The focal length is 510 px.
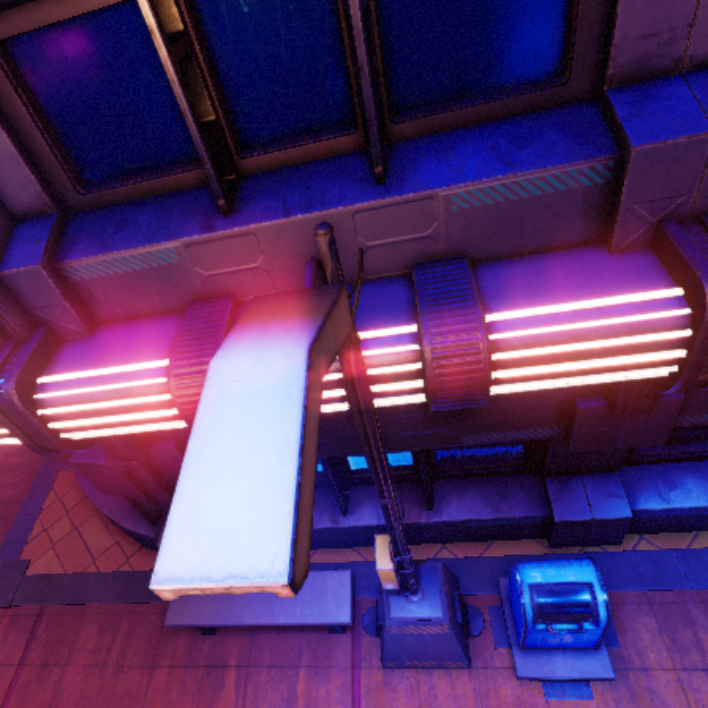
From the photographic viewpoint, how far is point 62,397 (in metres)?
3.81

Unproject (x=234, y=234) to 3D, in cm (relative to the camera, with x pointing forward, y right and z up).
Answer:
(371, -90, 88)

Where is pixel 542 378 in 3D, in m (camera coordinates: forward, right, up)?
(3.60, 1.27, -0.18)

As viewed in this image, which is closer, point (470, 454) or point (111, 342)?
point (111, 342)

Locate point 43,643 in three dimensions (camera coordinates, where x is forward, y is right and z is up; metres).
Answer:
(7.03, -4.68, -4.37)

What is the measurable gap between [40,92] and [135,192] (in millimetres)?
930

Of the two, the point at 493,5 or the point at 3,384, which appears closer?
the point at 493,5

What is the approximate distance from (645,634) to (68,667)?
7.57m

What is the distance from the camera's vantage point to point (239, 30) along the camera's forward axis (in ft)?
11.3

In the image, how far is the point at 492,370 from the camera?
353 cm

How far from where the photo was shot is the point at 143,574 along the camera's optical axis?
7564 mm

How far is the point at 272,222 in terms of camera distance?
3.66m

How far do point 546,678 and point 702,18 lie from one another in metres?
6.23

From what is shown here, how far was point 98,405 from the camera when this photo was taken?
3.78 meters

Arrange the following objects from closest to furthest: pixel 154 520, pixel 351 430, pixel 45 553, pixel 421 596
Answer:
1. pixel 351 430
2. pixel 421 596
3. pixel 154 520
4. pixel 45 553

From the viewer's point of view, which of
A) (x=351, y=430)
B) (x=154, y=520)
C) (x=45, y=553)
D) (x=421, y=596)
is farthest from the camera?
(x=45, y=553)

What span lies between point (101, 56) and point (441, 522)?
6208 millimetres

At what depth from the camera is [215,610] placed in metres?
6.29

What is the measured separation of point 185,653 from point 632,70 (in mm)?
7885

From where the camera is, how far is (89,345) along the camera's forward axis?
4.13 m

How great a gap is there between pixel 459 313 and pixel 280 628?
215 inches

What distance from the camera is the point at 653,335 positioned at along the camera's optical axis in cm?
332

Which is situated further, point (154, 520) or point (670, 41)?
point (154, 520)
